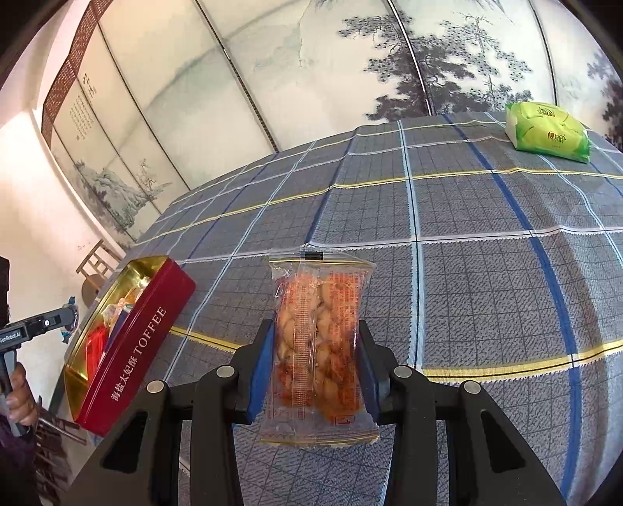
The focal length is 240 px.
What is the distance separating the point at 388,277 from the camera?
16.5 centimetres

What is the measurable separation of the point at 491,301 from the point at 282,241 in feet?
0.668

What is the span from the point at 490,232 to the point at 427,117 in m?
0.391

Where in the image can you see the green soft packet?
(547, 130)

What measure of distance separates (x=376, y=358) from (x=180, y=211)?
0.663 meters

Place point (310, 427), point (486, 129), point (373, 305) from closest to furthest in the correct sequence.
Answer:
1. point (310, 427)
2. point (373, 305)
3. point (486, 129)

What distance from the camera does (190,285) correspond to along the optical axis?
255mm

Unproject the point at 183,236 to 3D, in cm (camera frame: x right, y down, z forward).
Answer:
(-25.0, -5.4, 41.4)

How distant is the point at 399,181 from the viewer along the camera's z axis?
0.818 ft

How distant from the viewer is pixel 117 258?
1.684 meters

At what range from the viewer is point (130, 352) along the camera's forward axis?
0.583 ft

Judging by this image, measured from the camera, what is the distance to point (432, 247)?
167mm

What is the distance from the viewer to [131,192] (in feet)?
3.688

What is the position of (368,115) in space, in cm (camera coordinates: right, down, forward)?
(15.4, -40.9, 55.7)

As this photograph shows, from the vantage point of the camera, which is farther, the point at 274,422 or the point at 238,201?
the point at 238,201

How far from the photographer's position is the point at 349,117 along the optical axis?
1.893 feet

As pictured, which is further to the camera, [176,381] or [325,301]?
[176,381]

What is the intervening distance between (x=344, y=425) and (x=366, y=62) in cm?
69.6
